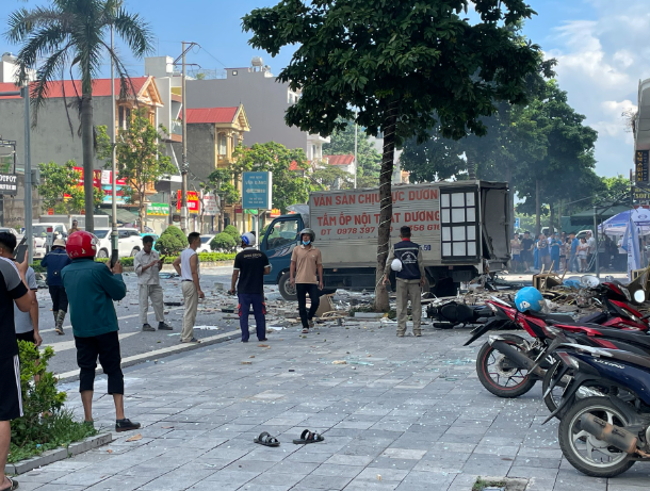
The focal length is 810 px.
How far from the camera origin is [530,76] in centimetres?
3901

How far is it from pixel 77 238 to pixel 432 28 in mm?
9478

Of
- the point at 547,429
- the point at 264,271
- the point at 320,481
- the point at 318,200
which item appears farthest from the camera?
the point at 318,200

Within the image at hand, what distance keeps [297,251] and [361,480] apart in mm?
9167

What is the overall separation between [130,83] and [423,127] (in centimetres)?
1438

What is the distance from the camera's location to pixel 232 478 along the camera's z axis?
526 centimetres

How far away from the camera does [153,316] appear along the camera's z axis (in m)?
16.8

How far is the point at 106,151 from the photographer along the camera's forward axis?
50073 mm

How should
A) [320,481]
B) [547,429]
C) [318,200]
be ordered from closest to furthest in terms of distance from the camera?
[320,481], [547,429], [318,200]

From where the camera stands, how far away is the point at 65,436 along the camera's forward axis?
614 cm

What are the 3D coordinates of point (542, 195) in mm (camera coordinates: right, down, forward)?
(14853, -3413, 54891)

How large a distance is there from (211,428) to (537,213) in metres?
45.1

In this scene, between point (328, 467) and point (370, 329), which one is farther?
point (370, 329)

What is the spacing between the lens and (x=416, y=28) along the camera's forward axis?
1454 cm

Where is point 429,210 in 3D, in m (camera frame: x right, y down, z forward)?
(2.57, -0.86, 19.77)

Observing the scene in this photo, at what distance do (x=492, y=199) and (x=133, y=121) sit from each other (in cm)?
3244

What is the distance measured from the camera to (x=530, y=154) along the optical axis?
4566cm

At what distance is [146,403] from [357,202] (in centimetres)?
1358

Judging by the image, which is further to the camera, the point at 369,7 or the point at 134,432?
the point at 369,7

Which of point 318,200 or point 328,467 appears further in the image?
point 318,200

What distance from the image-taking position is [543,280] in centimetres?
1737

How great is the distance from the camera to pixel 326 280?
21.3 metres

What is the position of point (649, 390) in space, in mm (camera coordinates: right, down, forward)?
(2064, 922, 5118)
